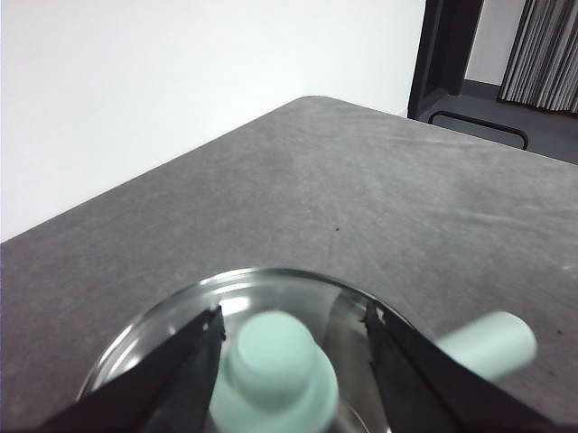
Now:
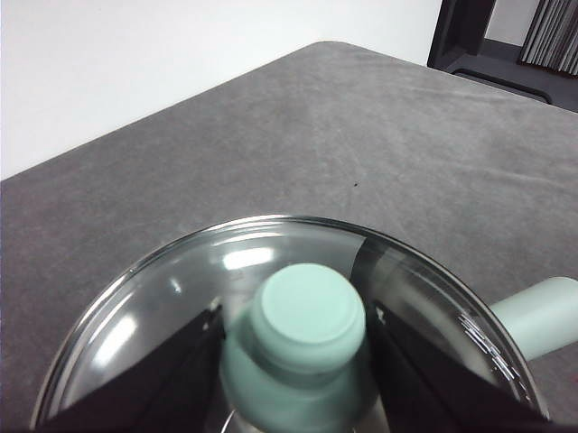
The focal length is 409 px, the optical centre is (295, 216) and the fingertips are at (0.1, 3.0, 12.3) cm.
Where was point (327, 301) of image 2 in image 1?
[288, 339]
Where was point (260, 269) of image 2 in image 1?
[242, 315]
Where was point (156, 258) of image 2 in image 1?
[156, 309]
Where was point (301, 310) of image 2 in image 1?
[269, 346]
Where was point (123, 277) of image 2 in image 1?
[129, 328]
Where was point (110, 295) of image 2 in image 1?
[120, 343]
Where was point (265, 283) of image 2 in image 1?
[241, 330]
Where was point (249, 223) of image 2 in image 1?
[235, 276]
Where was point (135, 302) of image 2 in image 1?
[140, 347]
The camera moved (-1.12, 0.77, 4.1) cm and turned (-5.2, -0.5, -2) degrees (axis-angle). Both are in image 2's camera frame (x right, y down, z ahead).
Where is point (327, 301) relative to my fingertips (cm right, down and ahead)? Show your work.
Match in image 1: (288, 339)
Lens distortion: small
Corrected for the turn = (288, 339) rotated by (5.2, 0.5, 2) degrees = (288, 299)
Disparity in x = 288 - 327 = -39 px
Pixels from centre = 288 - 295 = -7 px
Depth = (focal length * move right - pixels from centre * move ahead) / disparity = (409 * (-1.12) - (-7) * 4.1) / (-39) = (-458.08 - (-28.7)) / (-39) = -429.38 / (-39) = 11.0 cm
Right of the camera = (x - centre x) * depth / focal length = (327 - 295) * 11.0 / 409 = 0.9 cm
Down from the camera = (y - centre y) * depth / focal length = (301 - 216) * 11.0 / 409 = 2.3 cm
From the fingertips = (right, down, depth) - fingertips = (0.9, 2.3, 11.0) - (0.1, 3.0, 12.3) = (0.8, -0.7, -1.3) cm
Would closing now pinch that exact spot? maybe
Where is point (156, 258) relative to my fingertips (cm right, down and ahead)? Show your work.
Match in image 1: (156, 309)
Lens distortion: small
Corrected for the turn = (156, 309) rotated by (5.2, 0.5, 2) degrees = (160, 266)
Disparity in y = 266 - 258 = 8 px, too small to triangulate
Depth ≈ 17.0 cm
Right of the camera = (x - centre x) * depth / focal length = (156 - 295) * 17.0 / 409 = -5.8 cm
Down from the camera = (y - centre y) * depth / focal length = (258 - 216) * 17.0 / 409 = 1.7 cm
From the fingertips = (right, down, depth) - fingertips = (-5.8, 1.7, 17.0) - (0.1, 3.0, 12.3) = (-5.9, -1.3, 4.7) cm
Would closing now pinch that exact spot? no
